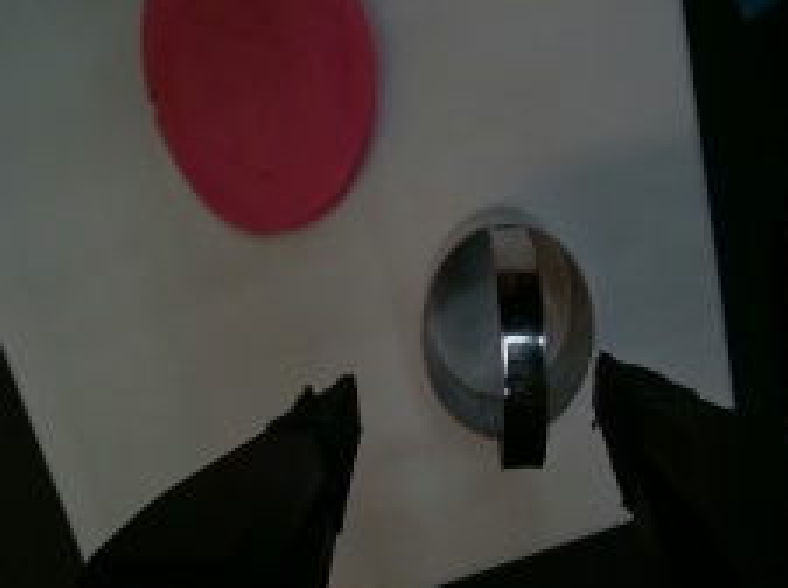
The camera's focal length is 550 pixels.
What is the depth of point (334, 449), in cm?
12.2
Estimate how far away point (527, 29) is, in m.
0.191
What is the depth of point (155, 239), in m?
0.204
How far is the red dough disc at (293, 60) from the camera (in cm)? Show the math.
Physical size: about 7.9 cm
Edge pixels: (150, 89), (373, 44)
Size in pixels = sqrt((373 - 150)^2 + (89 - 44)^2) = 227 px
Depth = focal length * physical size / size in pixels = 550 * 7.9 / 227 = 19.1 cm
